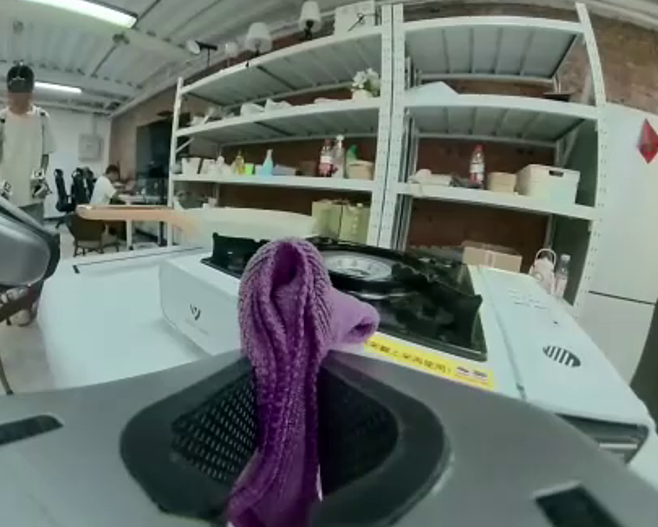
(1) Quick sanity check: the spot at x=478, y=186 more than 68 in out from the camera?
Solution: No
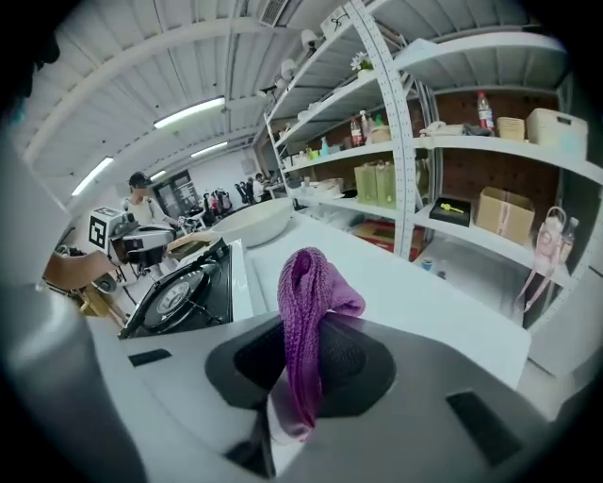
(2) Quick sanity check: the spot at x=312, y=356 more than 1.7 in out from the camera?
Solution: Yes
